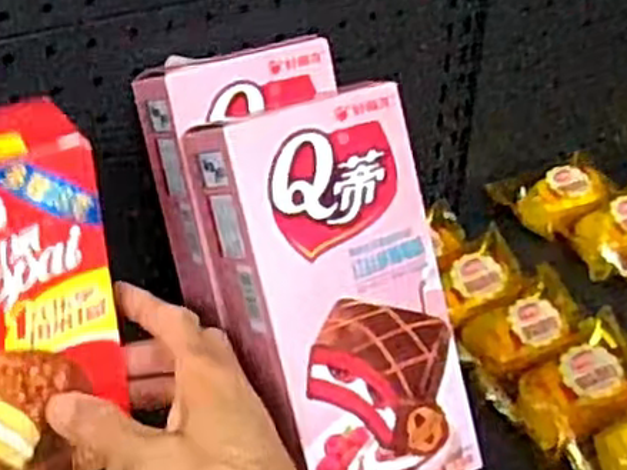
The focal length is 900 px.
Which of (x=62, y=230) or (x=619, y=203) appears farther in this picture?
(x=619, y=203)

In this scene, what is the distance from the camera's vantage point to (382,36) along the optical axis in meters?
0.62

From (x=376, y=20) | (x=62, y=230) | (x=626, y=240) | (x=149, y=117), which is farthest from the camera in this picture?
(x=626, y=240)

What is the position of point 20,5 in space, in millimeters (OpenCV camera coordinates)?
(-159, -124, 474)

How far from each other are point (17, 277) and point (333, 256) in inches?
6.40

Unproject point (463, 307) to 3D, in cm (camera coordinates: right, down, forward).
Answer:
(10.5, 5.1, 64.9)

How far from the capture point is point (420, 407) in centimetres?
50.9

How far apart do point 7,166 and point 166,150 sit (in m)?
0.15

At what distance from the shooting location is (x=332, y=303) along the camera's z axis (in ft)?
1.57

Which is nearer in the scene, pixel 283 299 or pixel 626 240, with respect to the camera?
pixel 283 299

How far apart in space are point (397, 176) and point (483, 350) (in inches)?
6.89

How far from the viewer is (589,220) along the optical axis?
2.388 ft

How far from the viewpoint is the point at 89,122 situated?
20.84 inches

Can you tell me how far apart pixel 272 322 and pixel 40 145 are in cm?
15.2

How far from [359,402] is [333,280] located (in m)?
0.07

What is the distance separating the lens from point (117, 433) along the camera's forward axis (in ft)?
1.26

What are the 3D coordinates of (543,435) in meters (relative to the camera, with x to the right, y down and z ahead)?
(0.139, 0.122, 0.565)

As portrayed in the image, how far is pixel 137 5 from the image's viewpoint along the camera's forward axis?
515 millimetres

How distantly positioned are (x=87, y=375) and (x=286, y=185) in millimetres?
140

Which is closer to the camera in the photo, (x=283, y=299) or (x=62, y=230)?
(x=62, y=230)

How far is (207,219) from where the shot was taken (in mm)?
497

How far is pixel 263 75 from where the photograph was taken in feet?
1.70

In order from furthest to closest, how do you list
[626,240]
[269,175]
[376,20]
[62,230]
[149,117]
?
[626,240] > [376,20] > [149,117] > [269,175] > [62,230]
